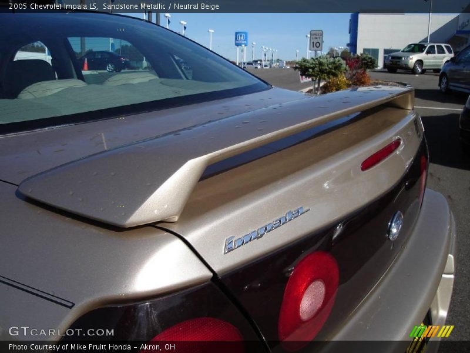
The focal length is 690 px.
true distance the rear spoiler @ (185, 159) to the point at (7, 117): 0.93 meters.
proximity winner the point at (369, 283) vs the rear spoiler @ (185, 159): The rear spoiler @ (185, 159).
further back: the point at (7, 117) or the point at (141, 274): The point at (7, 117).
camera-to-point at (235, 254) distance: 1.51 meters.
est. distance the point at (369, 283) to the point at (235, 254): 0.59 meters.
